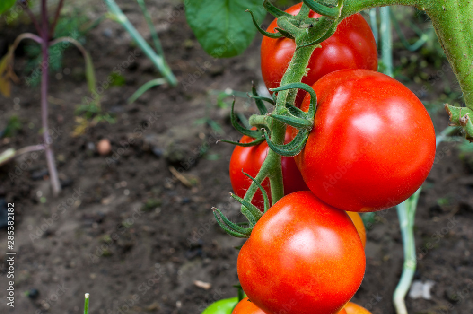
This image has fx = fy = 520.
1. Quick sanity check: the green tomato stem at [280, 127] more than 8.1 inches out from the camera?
Yes
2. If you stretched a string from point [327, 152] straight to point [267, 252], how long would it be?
~2.3 inches
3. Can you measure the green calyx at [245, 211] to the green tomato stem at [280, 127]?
~1.9 inches
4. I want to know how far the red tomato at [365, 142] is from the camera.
~9.6 inches
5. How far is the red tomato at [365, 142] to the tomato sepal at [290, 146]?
~1.4 inches
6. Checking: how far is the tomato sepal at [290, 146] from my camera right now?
~10.2 inches
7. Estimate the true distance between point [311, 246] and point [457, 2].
~5.2 inches
